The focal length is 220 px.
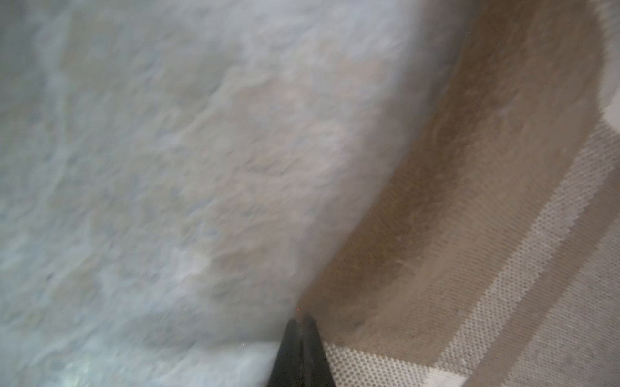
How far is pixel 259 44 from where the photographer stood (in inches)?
2.70

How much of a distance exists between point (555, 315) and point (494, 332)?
33 millimetres

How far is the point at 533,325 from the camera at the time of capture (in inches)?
4.02

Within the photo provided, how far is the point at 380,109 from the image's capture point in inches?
3.08

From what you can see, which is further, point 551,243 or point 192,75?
point 551,243

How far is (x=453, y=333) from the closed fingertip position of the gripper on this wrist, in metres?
0.068

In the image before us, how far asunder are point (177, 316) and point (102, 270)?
30 millimetres

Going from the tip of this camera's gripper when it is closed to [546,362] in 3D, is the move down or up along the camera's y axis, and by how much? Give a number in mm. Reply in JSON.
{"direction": "down", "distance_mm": 25}

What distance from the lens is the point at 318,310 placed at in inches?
3.51

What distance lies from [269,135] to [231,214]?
3.0 cm

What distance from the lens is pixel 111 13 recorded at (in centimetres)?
6.2

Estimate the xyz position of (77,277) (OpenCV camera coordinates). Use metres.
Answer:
(-0.078, 0.025, 0.075)

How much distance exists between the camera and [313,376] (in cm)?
6.2

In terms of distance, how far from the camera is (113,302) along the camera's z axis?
7.9 centimetres

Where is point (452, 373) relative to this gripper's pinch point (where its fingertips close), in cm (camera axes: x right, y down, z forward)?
(6.9, 2.5, 0.5)

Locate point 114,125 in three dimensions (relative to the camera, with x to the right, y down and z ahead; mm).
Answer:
(-59, -22, 67)

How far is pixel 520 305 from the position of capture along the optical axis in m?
0.099

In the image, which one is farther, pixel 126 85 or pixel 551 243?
pixel 551 243

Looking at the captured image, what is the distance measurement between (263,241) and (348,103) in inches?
2.22

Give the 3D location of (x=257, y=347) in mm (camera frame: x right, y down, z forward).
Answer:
(-19, 58, 92)

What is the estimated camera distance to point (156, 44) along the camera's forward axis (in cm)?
6.5

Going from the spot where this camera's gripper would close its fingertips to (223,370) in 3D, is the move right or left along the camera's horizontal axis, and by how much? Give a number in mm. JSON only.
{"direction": "left", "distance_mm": 34}

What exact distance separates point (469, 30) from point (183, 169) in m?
0.108

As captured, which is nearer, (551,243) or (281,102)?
(281,102)
